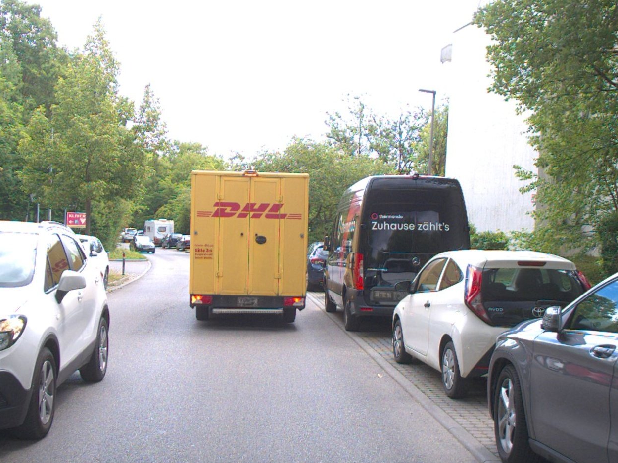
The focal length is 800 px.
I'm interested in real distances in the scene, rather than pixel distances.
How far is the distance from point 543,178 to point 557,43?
24.8 ft

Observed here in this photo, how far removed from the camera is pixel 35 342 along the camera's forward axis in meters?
5.93

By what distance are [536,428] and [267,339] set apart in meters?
7.87

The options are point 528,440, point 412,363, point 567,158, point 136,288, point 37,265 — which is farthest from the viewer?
point 136,288

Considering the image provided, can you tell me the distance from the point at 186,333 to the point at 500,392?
8.13m

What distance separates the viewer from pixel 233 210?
13.8 m

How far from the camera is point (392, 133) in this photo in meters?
60.4

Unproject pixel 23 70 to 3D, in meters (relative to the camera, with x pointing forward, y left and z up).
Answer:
(42.86, 15.54, 8.35)

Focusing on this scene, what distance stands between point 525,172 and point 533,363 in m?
14.6

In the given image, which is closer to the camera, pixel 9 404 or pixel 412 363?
pixel 9 404

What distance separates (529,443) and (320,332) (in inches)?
341

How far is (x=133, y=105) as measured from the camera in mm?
25325

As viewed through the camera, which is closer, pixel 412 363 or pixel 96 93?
pixel 412 363

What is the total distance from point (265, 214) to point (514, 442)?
28.3 feet

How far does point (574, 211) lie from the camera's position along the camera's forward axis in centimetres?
1786

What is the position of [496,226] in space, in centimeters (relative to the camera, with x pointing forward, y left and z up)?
(2454, -567, 15)

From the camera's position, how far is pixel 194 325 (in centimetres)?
1451

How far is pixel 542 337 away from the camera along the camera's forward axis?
5.22 metres

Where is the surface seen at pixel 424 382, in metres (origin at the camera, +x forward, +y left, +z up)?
(9.06, -1.31, -1.63)

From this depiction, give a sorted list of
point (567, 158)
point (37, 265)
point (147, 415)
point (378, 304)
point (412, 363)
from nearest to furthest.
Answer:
point (147, 415) → point (37, 265) → point (412, 363) → point (378, 304) → point (567, 158)

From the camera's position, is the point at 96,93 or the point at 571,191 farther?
the point at 96,93

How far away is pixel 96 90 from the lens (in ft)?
83.0

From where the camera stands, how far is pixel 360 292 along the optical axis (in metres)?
13.2
